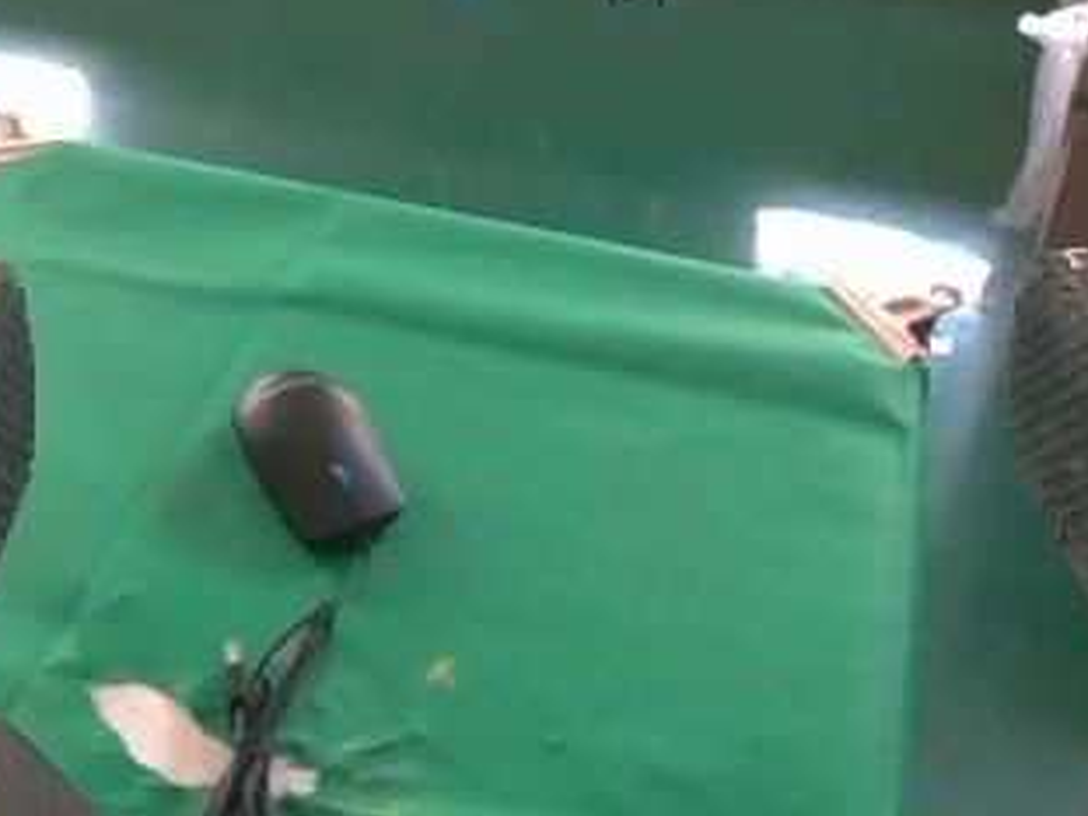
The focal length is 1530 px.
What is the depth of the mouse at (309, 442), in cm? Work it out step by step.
Actual size ≈ 9.1 cm
Edges: (274, 371), (363, 549)
Apparent size = √((363 - 274)² + (549 - 371)²) = 199 px
Distance = focal length × actual size / apparent size = 1530 × 9.1 / 199 = 70.0 cm
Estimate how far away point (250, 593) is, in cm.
63.9
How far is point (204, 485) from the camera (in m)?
0.688
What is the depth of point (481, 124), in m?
2.353
